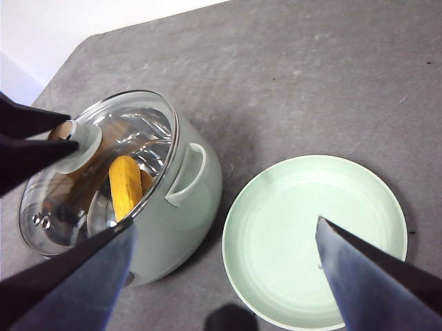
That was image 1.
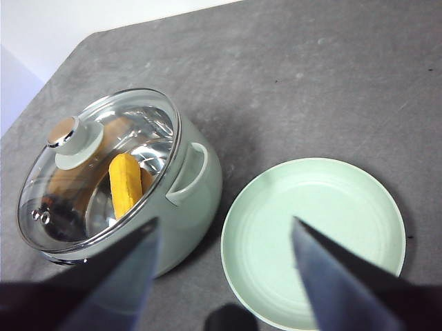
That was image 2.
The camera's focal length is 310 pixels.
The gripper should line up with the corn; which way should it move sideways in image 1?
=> left
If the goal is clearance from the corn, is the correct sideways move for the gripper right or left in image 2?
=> right
